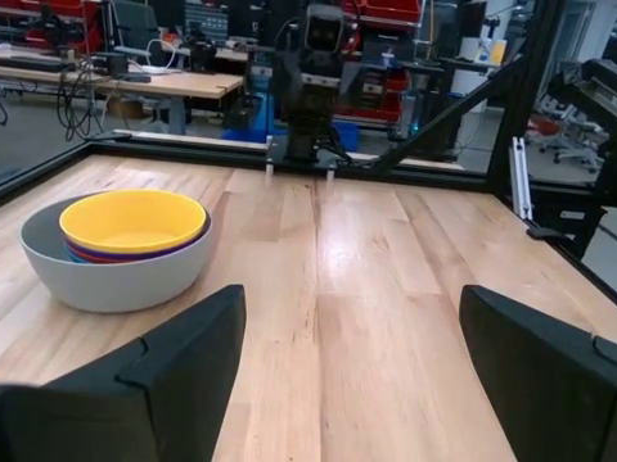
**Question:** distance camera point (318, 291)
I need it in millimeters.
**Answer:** about 442mm

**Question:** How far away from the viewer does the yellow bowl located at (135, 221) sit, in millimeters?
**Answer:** about 447mm

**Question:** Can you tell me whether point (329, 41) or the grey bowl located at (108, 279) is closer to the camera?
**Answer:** the grey bowl located at (108, 279)

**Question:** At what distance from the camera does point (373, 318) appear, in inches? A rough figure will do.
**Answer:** about 16in

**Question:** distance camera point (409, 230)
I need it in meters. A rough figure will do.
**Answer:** about 0.62m

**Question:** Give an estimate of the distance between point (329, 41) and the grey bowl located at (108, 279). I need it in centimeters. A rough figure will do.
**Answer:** about 39cm

